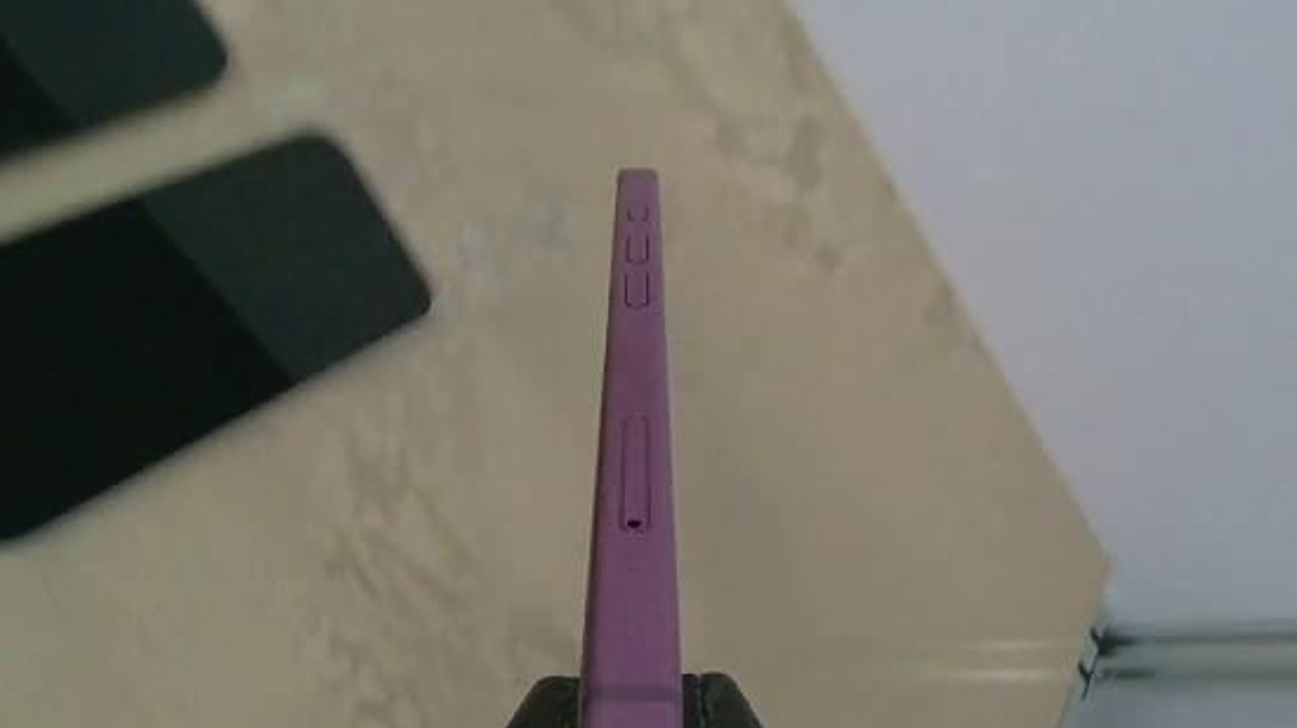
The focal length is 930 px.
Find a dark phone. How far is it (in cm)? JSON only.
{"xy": [48, 364], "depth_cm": 23.0}
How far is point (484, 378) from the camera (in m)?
0.319
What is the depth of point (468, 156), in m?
0.336
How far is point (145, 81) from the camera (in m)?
0.259
